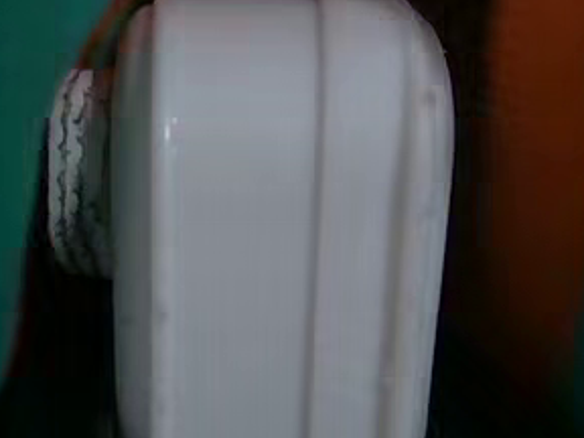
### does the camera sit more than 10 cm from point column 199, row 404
No

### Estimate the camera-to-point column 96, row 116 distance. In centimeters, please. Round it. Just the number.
7

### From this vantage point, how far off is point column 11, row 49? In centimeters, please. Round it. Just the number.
6

